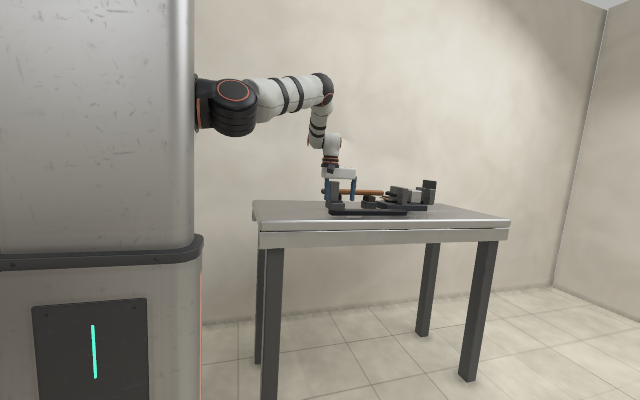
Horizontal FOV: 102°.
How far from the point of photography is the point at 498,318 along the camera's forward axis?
6.121ft

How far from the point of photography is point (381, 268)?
188.5 centimetres

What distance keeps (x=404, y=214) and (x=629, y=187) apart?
7.247ft

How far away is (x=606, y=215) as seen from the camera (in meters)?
2.111

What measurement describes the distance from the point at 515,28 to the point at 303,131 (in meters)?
1.770

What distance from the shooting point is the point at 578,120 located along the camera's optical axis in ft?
7.378

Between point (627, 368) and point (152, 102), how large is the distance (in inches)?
96.65

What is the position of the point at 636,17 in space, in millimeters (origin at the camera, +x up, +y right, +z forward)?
(1374, 2383, 1973)

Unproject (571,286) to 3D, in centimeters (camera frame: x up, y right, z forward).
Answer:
(-76.6, 222.8, 232.1)

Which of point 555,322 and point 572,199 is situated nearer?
point 555,322

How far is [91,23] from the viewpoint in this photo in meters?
0.313

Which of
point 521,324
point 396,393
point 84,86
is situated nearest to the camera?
point 84,86

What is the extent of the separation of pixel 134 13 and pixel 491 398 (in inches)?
69.10

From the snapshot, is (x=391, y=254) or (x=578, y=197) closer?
(x=391, y=254)

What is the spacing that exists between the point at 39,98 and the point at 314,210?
0.830 metres

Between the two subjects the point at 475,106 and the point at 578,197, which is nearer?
the point at 475,106

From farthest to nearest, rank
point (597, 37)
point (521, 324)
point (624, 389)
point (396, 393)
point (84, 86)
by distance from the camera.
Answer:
point (597, 37) → point (521, 324) → point (624, 389) → point (396, 393) → point (84, 86)

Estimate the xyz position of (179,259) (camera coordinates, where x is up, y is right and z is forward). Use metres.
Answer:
(-0.084, -0.198, 0.369)

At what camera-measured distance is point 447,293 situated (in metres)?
2.111

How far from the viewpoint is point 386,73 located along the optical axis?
1667mm

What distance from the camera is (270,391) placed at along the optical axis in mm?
961

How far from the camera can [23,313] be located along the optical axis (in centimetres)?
32.5

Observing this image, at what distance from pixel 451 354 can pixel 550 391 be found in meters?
0.429
